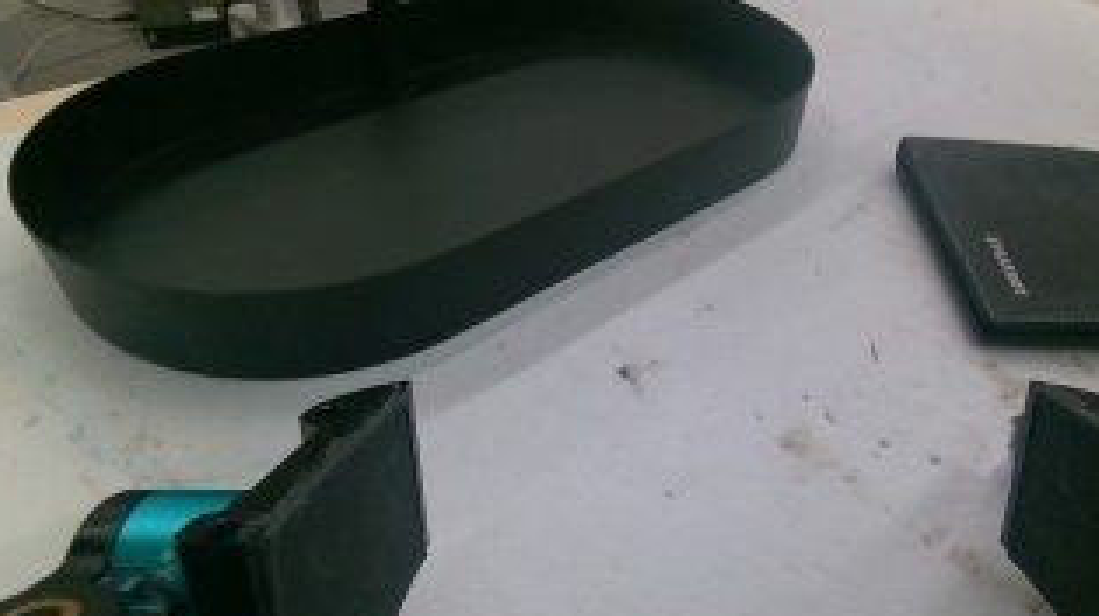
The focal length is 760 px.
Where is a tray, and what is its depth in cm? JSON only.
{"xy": [320, 187], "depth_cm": 27.0}
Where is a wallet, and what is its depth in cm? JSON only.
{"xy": [1083, 264], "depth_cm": 26.3}
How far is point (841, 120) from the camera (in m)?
0.376
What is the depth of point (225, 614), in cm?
6.6
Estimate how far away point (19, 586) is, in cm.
15.5
